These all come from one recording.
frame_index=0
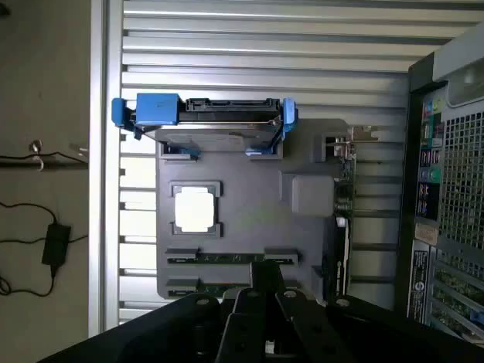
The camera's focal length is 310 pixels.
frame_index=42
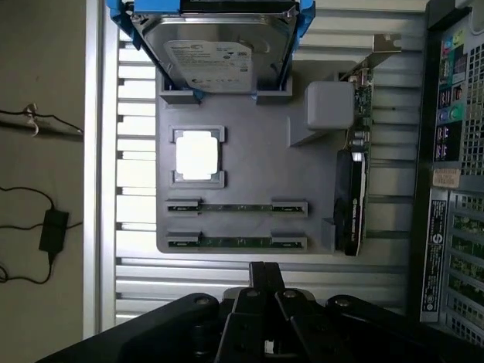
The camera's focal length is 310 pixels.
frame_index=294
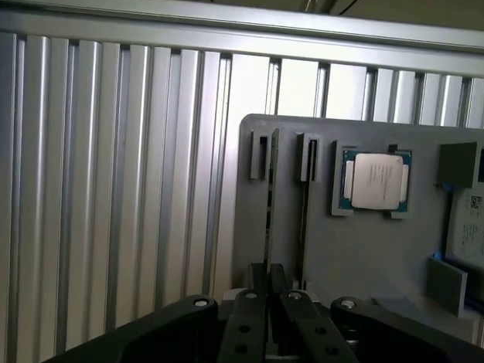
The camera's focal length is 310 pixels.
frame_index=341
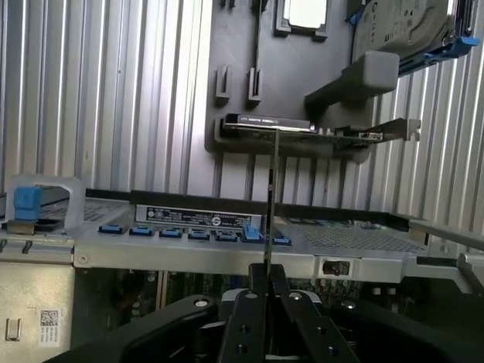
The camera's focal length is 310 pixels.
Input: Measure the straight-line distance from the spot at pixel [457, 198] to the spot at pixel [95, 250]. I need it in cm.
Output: 45.1 centimeters
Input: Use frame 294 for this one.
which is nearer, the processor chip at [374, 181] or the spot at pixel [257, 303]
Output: The spot at pixel [257, 303]
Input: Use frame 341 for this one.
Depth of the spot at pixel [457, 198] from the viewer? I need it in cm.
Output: 41.7 centimeters
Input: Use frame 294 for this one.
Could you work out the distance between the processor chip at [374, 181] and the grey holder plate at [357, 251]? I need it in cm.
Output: 6.0 centimeters
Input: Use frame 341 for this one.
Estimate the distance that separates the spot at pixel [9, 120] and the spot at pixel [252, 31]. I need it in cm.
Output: 28.6 centimeters
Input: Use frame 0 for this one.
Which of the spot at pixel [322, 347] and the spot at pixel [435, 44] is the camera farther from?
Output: The spot at pixel [435, 44]
